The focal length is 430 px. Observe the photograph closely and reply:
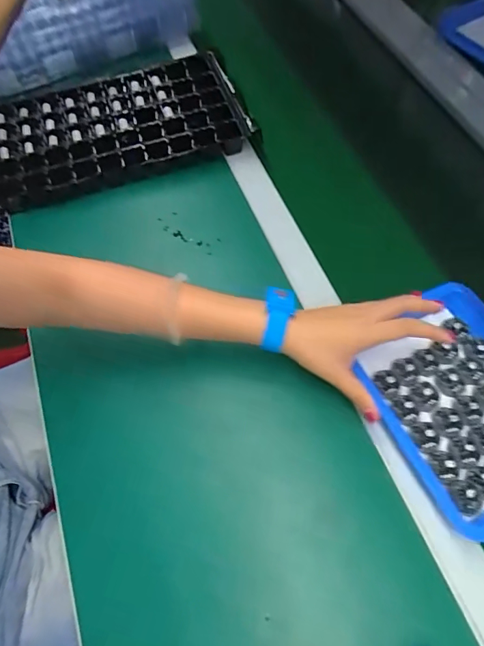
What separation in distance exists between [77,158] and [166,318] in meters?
0.316

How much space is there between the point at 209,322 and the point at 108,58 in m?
0.532

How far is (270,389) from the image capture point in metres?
0.447

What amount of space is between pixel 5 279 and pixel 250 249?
10.80 inches

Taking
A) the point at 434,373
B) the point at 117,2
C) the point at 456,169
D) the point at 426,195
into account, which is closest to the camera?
the point at 434,373

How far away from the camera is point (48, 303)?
14.53 inches

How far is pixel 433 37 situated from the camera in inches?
28.17

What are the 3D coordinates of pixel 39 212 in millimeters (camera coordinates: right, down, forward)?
(-259, -141, 562)

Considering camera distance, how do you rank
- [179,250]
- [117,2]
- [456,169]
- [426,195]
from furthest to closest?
[426,195] > [456,169] > [117,2] > [179,250]

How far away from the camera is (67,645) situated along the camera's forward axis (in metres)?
0.417

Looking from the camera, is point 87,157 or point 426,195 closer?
point 87,157

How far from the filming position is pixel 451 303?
47.4 centimetres

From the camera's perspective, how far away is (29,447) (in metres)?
0.531

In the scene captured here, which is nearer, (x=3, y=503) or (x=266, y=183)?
(x=3, y=503)

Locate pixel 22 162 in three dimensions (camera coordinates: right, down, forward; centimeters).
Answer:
(-28.7, -20.8, 57.4)

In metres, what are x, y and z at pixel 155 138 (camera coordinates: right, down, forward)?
(-0.115, -0.246, 0.592)

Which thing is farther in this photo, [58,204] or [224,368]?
[58,204]

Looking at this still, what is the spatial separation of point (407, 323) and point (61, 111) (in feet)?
1.796

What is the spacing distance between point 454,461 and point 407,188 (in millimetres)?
1642

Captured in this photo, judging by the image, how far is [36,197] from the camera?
561 millimetres

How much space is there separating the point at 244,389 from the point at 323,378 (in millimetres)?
88

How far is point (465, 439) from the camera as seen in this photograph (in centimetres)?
40.1

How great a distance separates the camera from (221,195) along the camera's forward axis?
556 mm
